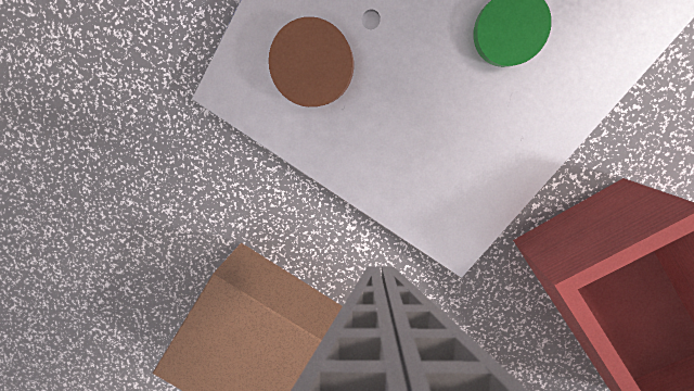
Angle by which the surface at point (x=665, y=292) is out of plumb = 90 degrees
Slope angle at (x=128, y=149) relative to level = 0 degrees
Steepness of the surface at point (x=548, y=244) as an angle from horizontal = 90 degrees
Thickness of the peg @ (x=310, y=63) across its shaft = 40 millimetres
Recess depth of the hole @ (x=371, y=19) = 4 millimetres
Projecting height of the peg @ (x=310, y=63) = 13 millimetres
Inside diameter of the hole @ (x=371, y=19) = 9 millimetres
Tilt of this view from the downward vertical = 17 degrees
